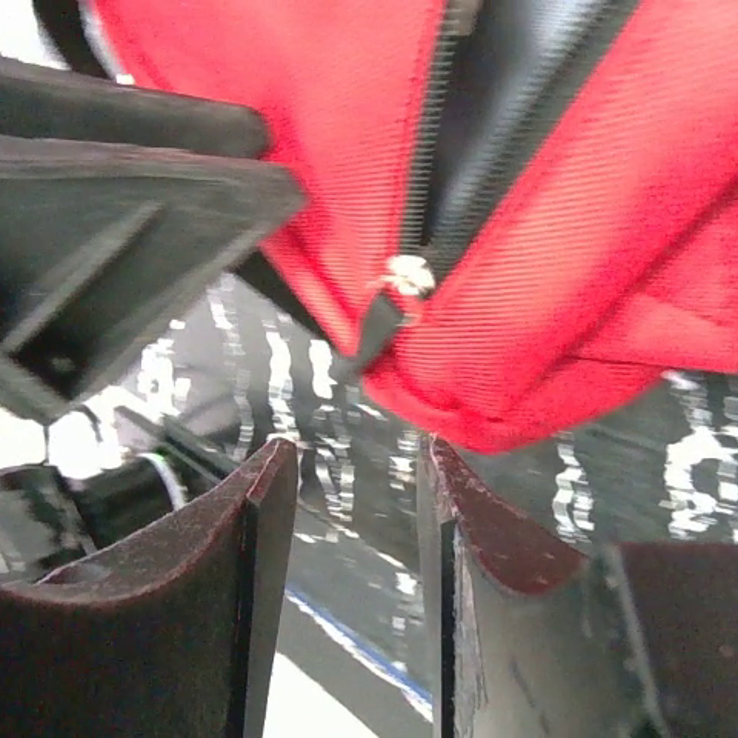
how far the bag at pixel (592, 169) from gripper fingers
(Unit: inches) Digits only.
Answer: 3.0
